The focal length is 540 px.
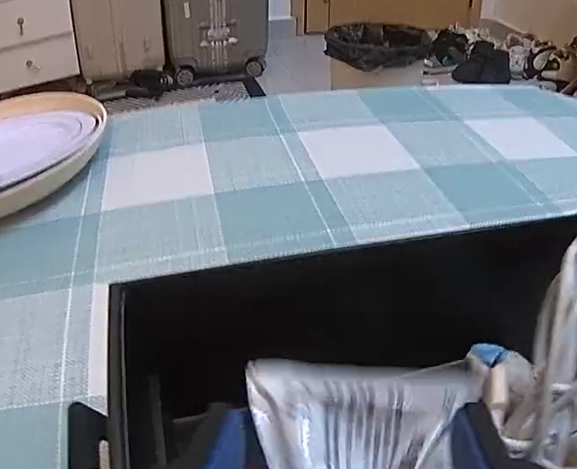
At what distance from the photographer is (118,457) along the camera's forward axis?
0.373 ft

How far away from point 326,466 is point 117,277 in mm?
176

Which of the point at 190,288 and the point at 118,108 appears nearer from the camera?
the point at 190,288

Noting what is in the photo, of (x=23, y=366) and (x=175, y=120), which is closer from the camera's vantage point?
(x=23, y=366)

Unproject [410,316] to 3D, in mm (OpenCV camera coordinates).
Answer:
(45, 30, 195)

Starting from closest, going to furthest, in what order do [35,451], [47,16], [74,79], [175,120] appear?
1. [35,451]
2. [175,120]
3. [47,16]
4. [74,79]

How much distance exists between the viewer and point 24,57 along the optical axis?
1594 mm

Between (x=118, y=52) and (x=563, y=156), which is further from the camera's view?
(x=118, y=52)

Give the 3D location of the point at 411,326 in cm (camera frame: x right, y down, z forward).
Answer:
(4.7, 3.5, 19.9)

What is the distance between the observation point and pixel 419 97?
48.6 cm

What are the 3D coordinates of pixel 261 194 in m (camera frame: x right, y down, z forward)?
(-0.018, -0.026, 0.346)

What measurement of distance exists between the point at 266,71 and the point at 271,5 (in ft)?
1.702

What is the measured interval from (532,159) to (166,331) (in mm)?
328

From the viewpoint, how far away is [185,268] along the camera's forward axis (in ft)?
0.938

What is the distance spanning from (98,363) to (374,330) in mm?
126

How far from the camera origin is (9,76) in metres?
1.610

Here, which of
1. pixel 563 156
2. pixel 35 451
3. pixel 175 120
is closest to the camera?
pixel 35 451

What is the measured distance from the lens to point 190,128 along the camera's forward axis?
432 mm

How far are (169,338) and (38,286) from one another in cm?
13.8

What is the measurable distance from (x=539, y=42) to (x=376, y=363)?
2.052 metres

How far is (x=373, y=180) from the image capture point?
35.7cm

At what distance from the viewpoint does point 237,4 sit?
1662mm

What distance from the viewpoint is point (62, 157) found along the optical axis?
0.334 meters
